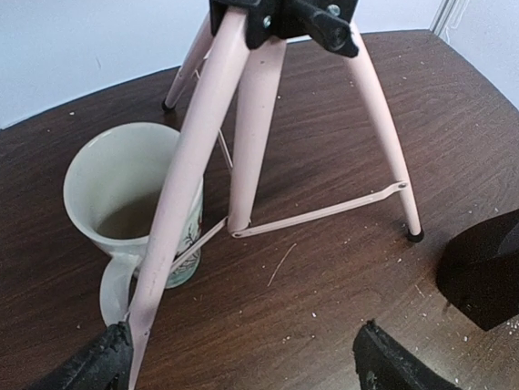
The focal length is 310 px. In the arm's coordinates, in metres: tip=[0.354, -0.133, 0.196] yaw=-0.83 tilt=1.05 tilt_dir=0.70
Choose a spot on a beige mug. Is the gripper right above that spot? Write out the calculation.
Beige mug: at (115, 188)
Going straight down, the gripper lands at: (232, 362)
Gap right in the picture: about -0.098 m
Gap up in the picture: about 0.121 m
Picture right, in the arm's axes = (cos(yaw), sin(yaw)) = (cos(-0.83), sin(-0.83)) = (0.675, -0.738)
Picture up, in the arm's axes = (-sin(yaw), cos(yaw)) = (0.738, 0.675)
Move = gap right * picture right + gap up * picture up = -0.098 * (0.675, -0.738) + 0.121 * (0.738, 0.675) = (0.023, 0.154) m
Target = tip + move = (0.354, -0.133) + (0.023, 0.154) = (0.377, 0.021) m
Distance to move = sqrt(0.023^2 + 0.154^2) = 0.156 m
Lined up (within 0.02 m)? 0.156 >= 0.02, so no
